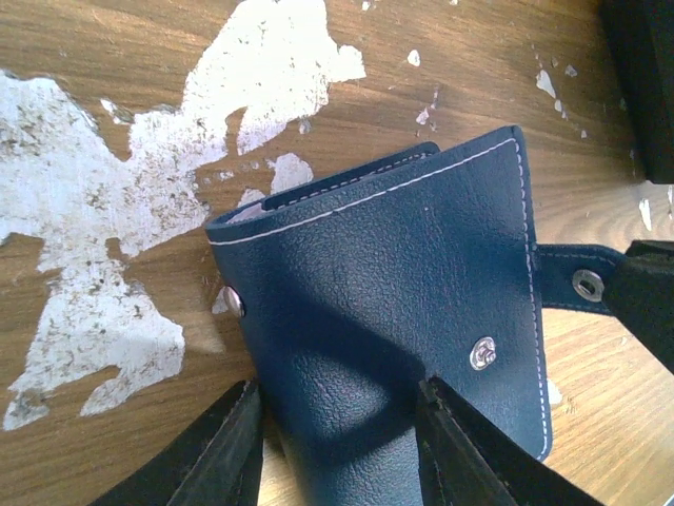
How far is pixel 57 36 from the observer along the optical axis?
6.9 cm

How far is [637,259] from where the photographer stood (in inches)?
3.85

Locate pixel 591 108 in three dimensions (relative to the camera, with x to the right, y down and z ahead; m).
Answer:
(0.108, -0.063, 0.173)

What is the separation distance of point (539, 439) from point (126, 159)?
137 mm

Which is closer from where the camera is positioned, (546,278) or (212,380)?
(212,380)

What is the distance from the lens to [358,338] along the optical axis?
0.284ft

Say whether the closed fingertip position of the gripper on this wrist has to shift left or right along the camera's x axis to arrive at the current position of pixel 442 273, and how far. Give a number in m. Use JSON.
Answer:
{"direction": "right", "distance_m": 0.024}

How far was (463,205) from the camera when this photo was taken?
9.3cm

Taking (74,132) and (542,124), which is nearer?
(74,132)

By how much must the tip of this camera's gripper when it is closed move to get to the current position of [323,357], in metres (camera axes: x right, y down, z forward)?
(-0.003, -0.014, -0.011)

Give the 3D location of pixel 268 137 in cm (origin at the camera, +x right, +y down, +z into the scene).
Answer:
(-1.5, -2.7, 9.3)

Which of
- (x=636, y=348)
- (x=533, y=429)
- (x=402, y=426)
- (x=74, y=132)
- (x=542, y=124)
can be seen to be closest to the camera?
(x=74, y=132)

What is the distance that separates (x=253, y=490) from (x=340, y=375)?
34 millimetres

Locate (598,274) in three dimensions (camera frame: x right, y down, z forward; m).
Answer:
(0.066, 0.004, 0.103)

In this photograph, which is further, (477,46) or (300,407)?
(477,46)

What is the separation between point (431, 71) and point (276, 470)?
11.7 centimetres

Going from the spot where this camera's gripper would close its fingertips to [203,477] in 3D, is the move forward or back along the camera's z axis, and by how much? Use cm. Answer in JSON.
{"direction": "back", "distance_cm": 3.4}

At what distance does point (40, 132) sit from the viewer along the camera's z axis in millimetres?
70

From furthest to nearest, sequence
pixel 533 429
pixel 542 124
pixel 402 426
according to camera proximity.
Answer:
pixel 542 124, pixel 533 429, pixel 402 426

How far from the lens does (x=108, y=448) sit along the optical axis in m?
0.081

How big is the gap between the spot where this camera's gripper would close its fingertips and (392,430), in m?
0.014

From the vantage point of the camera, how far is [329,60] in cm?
9.9

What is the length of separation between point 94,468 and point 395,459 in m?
0.065

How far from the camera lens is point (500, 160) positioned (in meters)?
0.097

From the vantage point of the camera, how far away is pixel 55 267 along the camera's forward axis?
7.3 centimetres

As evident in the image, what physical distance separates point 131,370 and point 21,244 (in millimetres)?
30
